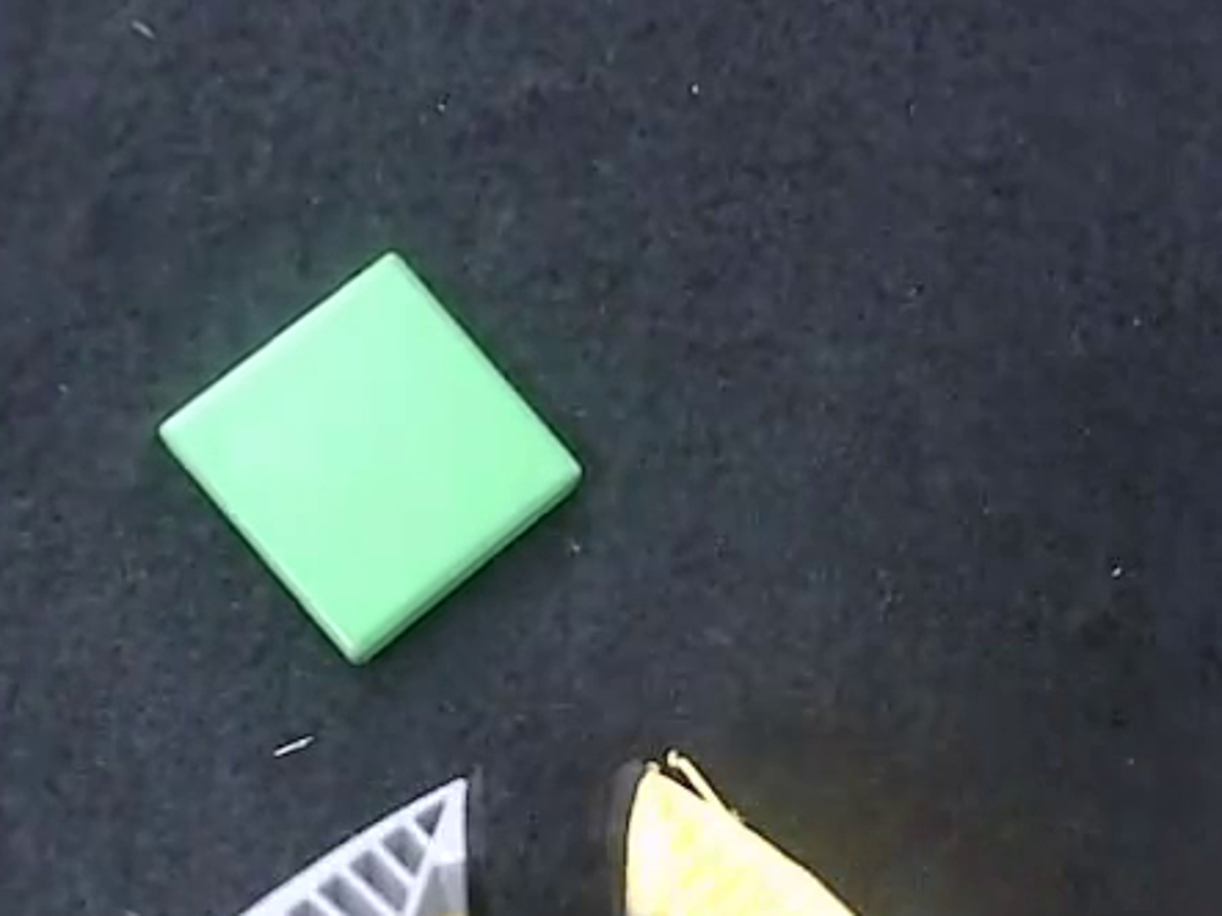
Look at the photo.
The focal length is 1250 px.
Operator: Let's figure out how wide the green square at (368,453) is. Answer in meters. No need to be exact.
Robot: That'd be about 0.03 m.
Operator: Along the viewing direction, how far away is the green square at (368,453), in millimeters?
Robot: I'd say 139 mm.
